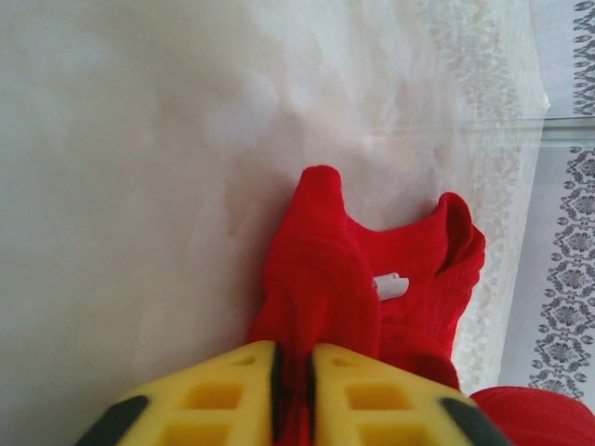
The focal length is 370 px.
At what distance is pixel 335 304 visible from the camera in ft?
0.29

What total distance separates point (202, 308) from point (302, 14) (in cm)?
8.4

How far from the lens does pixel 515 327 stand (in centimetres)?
60.7

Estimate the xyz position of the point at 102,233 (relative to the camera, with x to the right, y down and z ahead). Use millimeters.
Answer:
(-35, 1, 67)

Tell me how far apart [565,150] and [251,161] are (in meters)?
0.69

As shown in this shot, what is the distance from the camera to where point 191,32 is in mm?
75

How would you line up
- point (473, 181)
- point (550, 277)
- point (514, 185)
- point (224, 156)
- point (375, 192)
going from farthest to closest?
point (550, 277) > point (514, 185) > point (473, 181) > point (375, 192) > point (224, 156)

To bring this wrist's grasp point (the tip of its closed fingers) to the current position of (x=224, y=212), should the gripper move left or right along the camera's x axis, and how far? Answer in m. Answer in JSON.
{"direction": "left", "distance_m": 0.017}

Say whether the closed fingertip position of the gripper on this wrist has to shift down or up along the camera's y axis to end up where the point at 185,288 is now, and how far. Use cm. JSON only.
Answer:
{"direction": "up", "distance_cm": 2.0}

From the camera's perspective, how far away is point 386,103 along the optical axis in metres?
0.15

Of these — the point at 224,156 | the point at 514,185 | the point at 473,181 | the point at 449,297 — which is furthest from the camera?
the point at 514,185

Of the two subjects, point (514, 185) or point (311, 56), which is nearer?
point (311, 56)

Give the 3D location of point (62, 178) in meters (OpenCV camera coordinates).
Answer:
(-0.038, -0.008, 0.061)

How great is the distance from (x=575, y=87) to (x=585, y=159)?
0.15 m

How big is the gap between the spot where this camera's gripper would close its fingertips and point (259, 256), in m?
0.03

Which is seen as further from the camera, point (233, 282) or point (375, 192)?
point (375, 192)

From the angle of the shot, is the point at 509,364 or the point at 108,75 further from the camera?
the point at 509,364

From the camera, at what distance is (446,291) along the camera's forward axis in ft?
0.65

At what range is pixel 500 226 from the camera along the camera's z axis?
386mm

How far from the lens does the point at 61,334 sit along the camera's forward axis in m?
0.06

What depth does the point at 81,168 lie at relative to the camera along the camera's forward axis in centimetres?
6.3

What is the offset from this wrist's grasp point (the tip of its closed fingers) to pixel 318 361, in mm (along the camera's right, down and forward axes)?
(5, -5, -15)

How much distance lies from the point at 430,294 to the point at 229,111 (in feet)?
0.45

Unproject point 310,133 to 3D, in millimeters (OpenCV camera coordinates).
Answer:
(6, -28, 111)

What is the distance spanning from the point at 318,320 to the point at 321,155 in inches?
2.13

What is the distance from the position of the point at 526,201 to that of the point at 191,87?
567mm

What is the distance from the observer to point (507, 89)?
12.60 inches
